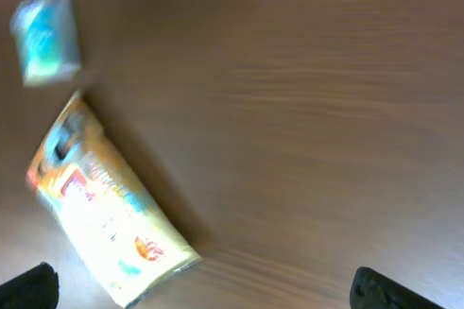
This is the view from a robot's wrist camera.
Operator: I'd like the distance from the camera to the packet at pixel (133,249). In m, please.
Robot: 0.319 m
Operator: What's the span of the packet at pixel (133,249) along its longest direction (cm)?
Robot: 20.3 cm
